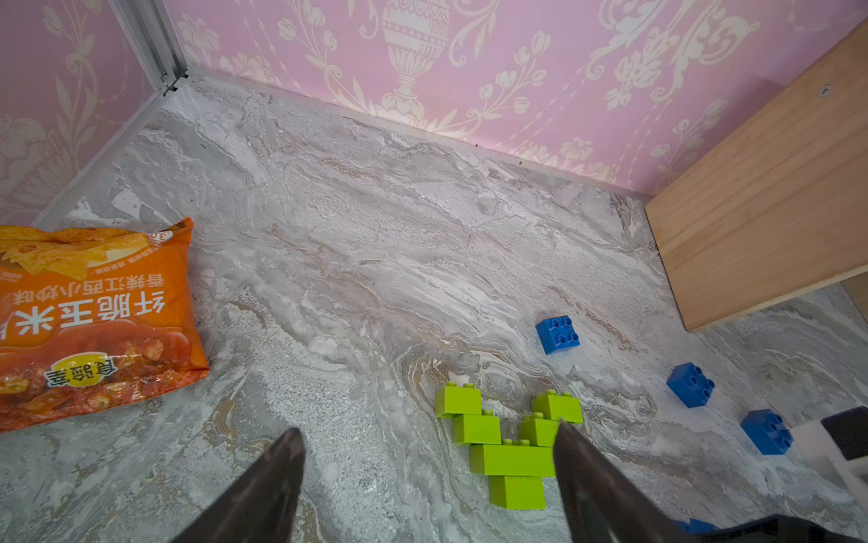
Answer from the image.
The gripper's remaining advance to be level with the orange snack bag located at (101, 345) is 98 mm.
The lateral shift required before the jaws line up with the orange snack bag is 222 mm left.
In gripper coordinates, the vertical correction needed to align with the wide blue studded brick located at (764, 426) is 205 mm down.
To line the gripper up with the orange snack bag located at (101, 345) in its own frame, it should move 222 mm left and 49 mm down.
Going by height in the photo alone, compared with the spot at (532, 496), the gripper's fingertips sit higher.
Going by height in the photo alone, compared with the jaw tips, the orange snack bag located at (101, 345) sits higher.
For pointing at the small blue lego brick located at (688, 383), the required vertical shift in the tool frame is down.
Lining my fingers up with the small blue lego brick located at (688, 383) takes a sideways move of 279 mm right.
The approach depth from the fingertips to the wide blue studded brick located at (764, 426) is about 157 mm.
